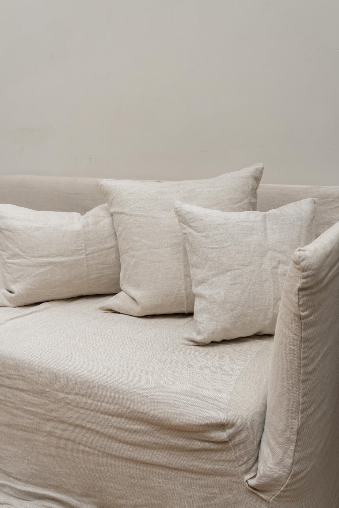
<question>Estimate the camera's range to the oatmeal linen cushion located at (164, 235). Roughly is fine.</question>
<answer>206 centimeters</answer>
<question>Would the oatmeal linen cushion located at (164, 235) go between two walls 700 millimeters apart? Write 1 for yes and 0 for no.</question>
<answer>1</answer>
